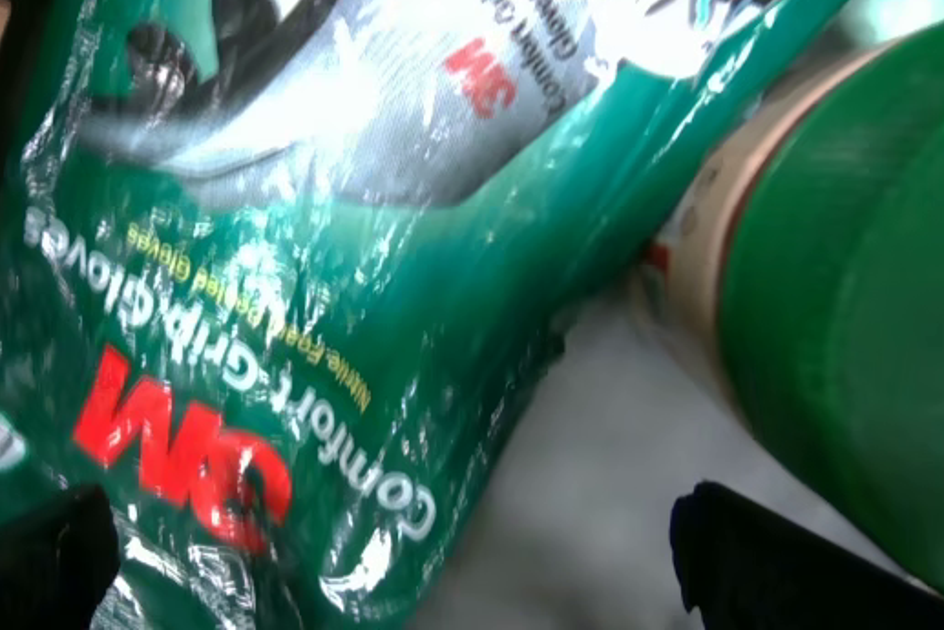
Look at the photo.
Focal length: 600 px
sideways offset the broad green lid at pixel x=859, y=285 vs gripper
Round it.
5 cm right

